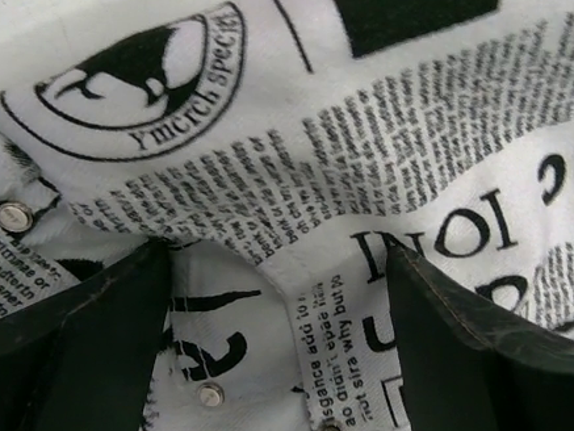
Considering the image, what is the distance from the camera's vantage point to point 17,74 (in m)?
0.132

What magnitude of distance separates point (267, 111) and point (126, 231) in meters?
0.047

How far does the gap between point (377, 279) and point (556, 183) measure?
5.9 cm

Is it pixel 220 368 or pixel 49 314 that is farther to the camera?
pixel 220 368

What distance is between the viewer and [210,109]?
0.108 m

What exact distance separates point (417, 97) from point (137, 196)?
0.068 m

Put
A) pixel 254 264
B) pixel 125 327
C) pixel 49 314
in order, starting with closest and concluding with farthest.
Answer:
pixel 49 314 → pixel 125 327 → pixel 254 264

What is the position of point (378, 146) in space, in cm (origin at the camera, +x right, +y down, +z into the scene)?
(2.1, -1.6, 12.0)

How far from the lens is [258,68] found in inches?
4.12

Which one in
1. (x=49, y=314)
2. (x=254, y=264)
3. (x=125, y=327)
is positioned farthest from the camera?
(x=254, y=264)

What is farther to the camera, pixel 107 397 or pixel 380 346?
pixel 380 346

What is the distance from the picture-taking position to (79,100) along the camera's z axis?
108 mm

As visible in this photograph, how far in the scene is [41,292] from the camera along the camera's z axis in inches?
5.42

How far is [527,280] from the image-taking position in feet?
0.497

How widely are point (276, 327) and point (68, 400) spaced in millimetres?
73

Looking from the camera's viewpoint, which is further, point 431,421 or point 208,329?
point 208,329

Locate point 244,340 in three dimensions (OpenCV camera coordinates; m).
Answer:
(-0.012, 0.037, 0.153)

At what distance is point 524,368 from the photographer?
0.063 meters

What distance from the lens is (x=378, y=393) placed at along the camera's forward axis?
6.21 inches

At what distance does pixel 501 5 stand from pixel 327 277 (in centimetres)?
7.9

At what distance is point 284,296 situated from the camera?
5.75 inches

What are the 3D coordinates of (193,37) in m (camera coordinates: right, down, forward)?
(-0.019, -0.036, 0.103)

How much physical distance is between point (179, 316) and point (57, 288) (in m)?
0.034
